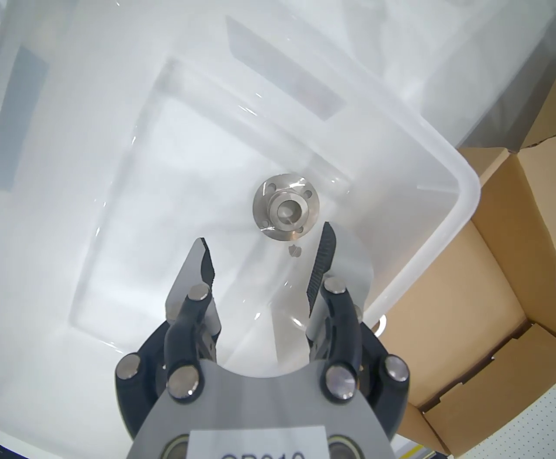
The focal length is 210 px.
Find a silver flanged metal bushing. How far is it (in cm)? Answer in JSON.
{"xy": [286, 201], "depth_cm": 17.4}
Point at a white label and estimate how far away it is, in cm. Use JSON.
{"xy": [292, 442], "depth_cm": 4.5}
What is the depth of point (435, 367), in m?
0.272
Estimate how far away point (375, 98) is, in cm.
7.8
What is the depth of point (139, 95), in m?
0.152
